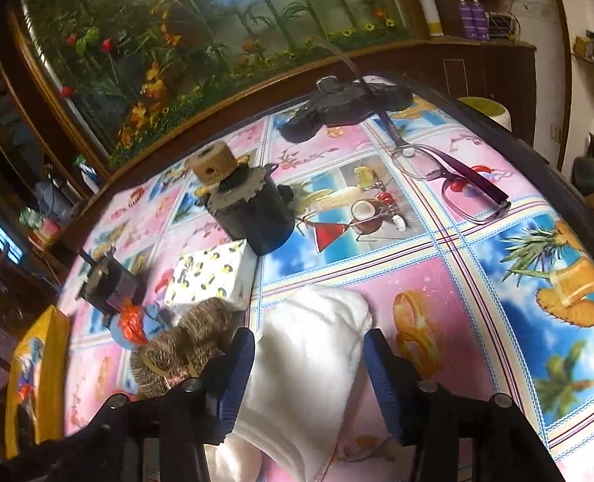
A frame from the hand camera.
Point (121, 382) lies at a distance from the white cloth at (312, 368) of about 20.0 cm.
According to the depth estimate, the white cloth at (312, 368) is 13.1 cm from the camera.
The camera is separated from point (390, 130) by 22.9 cm.
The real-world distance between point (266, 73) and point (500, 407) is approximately 130.9 cm.
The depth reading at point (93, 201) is 122.4 cm.
